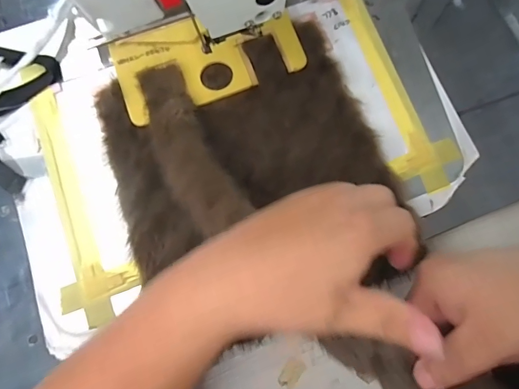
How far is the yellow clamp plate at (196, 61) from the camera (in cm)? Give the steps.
Opposite edges: (119, 87), (293, 26)
True size ≈ 18.5 cm
Size in pixels = √((293 − 119)² + (87 − 26)²) = 184 px
Focal length ≈ 370 px
Depth = focal length × true size ÷ size in pixels = 370 × 18.5 ÷ 184 = 37.2 cm
